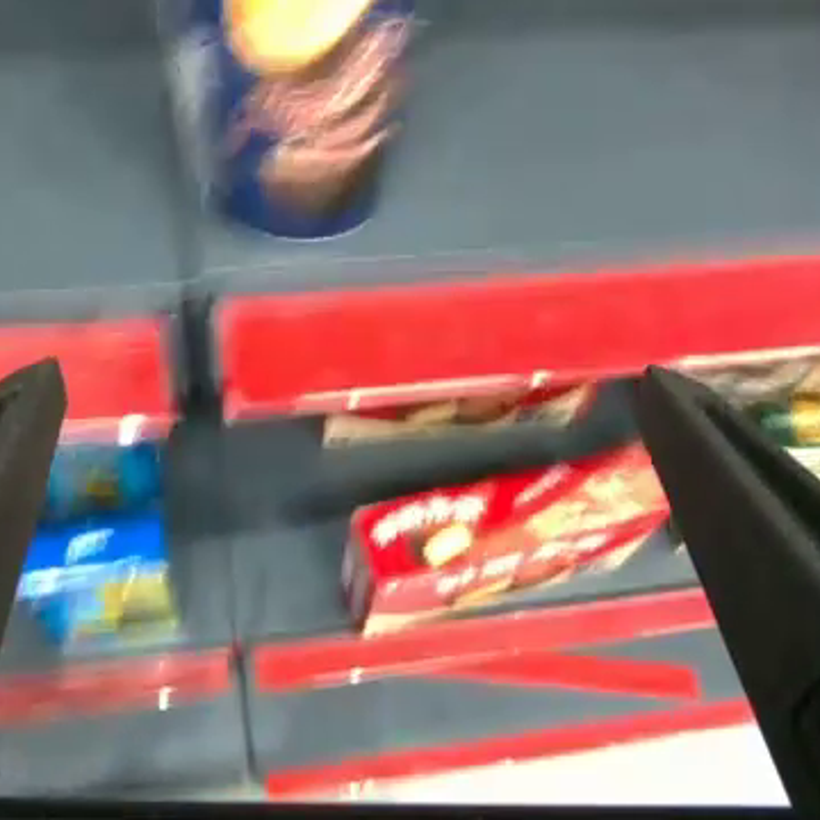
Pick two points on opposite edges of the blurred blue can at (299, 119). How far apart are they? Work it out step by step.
Real size ≈ 6.5 cm
Opposite edges: (178, 119), (390, 119)
Size in pixels = 390 - 178 = 212 px
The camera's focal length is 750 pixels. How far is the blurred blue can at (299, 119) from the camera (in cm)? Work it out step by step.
Distance = focal length · real size / size in pixels = 750 · 6.5 / 212 = 23.0 cm
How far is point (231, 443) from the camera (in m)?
0.616
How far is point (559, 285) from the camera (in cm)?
25.3
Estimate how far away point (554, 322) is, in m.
0.258
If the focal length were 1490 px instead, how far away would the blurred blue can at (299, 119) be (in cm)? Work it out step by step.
Distance = focal length · real size / size in pixels = 1490 · 6.5 / 212 = 45.7 cm
